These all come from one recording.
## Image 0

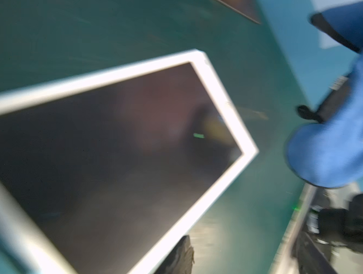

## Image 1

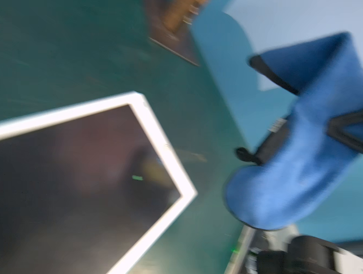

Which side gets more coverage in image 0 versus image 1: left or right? Left
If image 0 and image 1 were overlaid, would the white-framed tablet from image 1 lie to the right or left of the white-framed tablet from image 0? Left
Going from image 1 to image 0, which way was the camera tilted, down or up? Down
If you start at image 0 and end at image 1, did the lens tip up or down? Up
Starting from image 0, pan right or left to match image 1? Right
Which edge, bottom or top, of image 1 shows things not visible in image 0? Top
